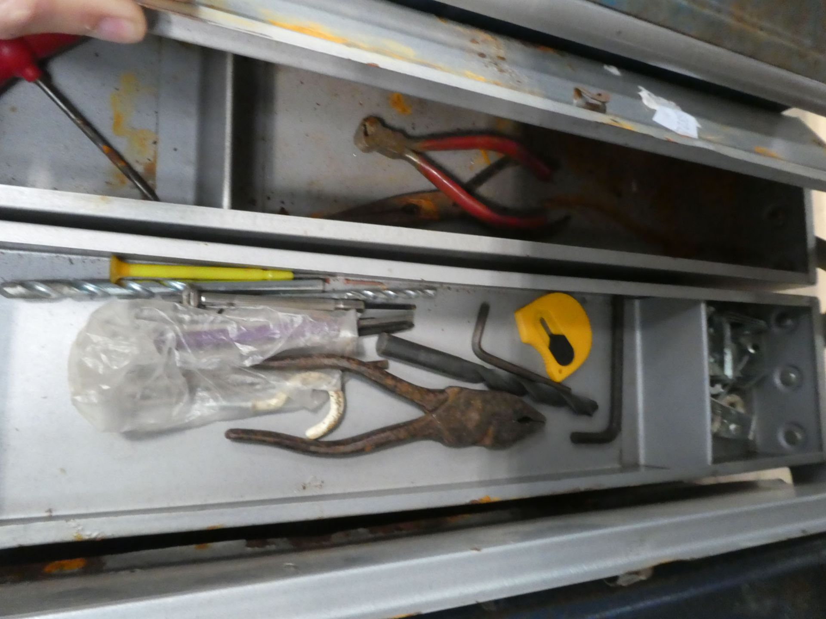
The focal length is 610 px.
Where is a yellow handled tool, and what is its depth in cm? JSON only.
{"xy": [192, 272], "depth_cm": 33.4}
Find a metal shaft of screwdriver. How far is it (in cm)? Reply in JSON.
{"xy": [97, 139], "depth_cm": 36.2}
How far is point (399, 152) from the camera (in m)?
0.430
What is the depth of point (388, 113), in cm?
44.3
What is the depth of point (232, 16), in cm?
23.4
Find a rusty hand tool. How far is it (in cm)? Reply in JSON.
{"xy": [436, 422], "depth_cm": 38.9}
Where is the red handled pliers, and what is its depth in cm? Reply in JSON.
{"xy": [442, 179], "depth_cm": 42.7}
